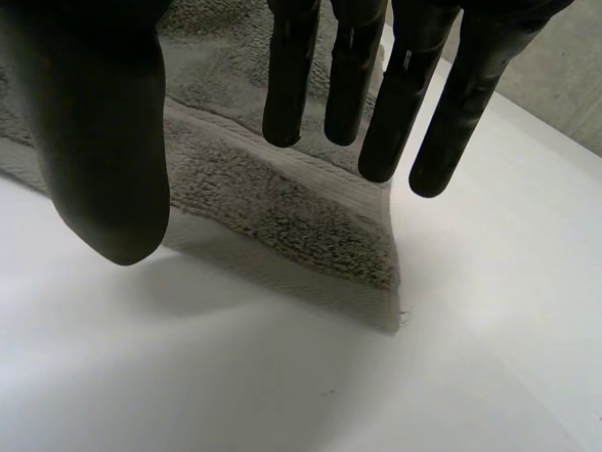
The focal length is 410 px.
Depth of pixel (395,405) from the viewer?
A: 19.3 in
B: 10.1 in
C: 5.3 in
C: 5.3 in

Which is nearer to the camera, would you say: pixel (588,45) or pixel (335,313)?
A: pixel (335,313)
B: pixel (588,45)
A: pixel (335,313)

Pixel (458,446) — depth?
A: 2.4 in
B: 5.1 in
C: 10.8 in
B: 5.1 in

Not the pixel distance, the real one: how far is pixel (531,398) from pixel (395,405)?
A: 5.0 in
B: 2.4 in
B: 2.4 in

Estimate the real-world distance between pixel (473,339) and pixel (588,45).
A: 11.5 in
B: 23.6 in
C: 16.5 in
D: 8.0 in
B: 23.6 in

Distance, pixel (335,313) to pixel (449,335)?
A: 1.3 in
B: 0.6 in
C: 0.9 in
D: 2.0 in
D: 2.0 in

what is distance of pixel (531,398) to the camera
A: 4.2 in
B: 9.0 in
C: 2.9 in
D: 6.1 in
D: 6.1 in

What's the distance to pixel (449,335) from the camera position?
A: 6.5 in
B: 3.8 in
A: 6.5 in

